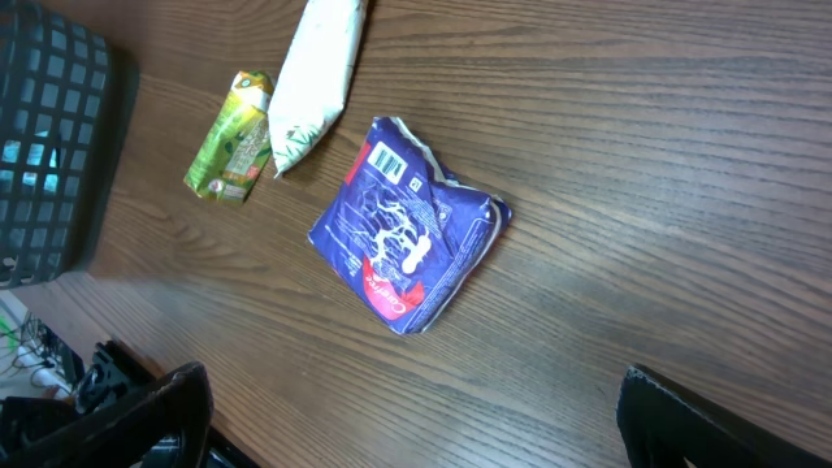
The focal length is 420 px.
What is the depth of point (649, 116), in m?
0.295
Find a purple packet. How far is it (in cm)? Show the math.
Location: (403, 234)
Endpoints: (344, 183), (464, 279)
Size in pixels = √((464 − 344)² + (279 − 183)²) = 154 px
Actual size ≈ 12.1 cm
Depth = focal length × actual size ÷ size in pixels = 420 × 12.1 ÷ 154 = 33.0 cm
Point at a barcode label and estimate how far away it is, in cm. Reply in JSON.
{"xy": [385, 160], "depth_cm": 32.1}
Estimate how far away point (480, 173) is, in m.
0.349
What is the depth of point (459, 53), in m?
0.362
